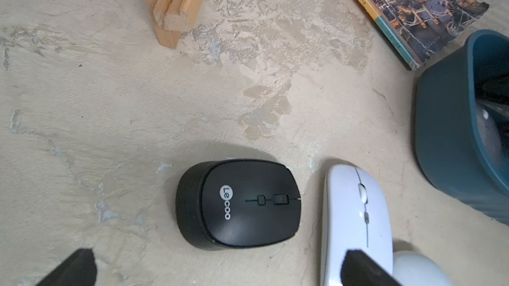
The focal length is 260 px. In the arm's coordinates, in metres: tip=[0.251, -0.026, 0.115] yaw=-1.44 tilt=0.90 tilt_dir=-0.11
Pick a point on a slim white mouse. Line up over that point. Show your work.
Slim white mouse: at (356, 226)
Spot straight below the gripper: (181, 246)
Gap right in the picture ~ 0.128 m
Gap up in the picture ~ 0.010 m
Picture right, in the arm's axes = (cos(yaw), sin(yaw)) = (cos(-1.44), sin(-1.44)) = (0.130, -0.991)
Picture up, in the arm's axes = (-sin(yaw), cos(yaw)) = (0.991, 0.130)
Move = gap right * picture right + gap up * picture up = 0.128 * (0.130, -0.991) + 0.010 * (0.991, 0.130) = (0.027, -0.126) m
Target = tip + move = (0.251, -0.026) + (0.027, -0.126) = (0.278, -0.152) m
Distance to move = sqrt(0.027**2 + (-0.126)**2) = 0.129 m
Already lined up (within 0.02 m)? 0.129 >= 0.02, so no
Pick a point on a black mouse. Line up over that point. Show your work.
Black mouse: at (237, 197)
Spot straight below the gripper: (181, 246)
Gap right in the picture ~ 0.032 m
Gap up in the picture ~ 0.028 m
Picture right, in the arm's axes = (cos(yaw), sin(yaw)) = (cos(-1.44), sin(-1.44)) = (0.130, -0.991)
Picture up, in the arm's axes = (-sin(yaw), cos(yaw)) = (0.991, 0.130)
Move = gap right * picture right + gap up * picture up = 0.032 * (0.130, -0.991) + 0.028 * (0.991, 0.130) = (0.032, -0.028) m
Target = tip + move = (0.251, -0.026) + (0.032, -0.028) = (0.283, -0.054) m
Distance to move = sqrt(0.032**2 + (-0.028)**2) = 0.043 m
Already lined up (within 0.02 m)? 0.043 >= 0.02, so no
